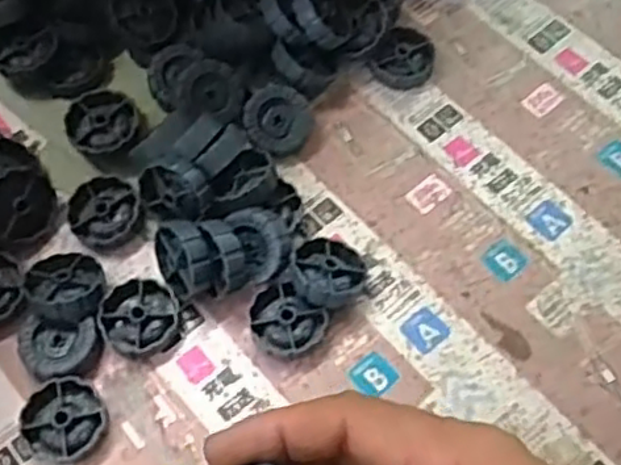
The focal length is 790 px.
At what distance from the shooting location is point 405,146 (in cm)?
44.8

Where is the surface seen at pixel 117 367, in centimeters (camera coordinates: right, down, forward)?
(-9.6, 6.7, 38.9)

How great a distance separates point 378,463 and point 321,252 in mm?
164

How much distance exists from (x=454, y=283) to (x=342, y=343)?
0.07m

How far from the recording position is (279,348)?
38.6 centimetres

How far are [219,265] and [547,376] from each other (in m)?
0.17

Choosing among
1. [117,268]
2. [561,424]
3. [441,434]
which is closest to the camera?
[441,434]

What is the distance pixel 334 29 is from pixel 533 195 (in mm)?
143

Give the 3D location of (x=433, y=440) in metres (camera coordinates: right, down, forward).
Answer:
(0.038, 0.065, 0.243)

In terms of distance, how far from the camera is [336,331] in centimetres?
39.8

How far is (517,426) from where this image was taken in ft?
1.23

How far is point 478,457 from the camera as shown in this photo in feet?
0.79

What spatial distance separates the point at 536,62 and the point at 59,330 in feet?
1.03

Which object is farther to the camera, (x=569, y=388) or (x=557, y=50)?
(x=557, y=50)

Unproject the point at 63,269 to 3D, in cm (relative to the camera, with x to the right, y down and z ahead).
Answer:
(-12.5, 1.9, 39.9)

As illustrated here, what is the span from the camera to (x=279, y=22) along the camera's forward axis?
435 millimetres

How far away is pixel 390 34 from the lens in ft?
1.54

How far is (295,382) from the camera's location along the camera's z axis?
386 mm

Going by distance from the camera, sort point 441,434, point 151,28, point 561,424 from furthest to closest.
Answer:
1. point 151,28
2. point 561,424
3. point 441,434

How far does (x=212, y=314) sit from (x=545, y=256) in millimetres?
177

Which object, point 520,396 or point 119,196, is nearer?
point 520,396

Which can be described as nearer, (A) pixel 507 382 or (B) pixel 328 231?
(A) pixel 507 382

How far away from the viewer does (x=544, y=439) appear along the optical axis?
1.220ft
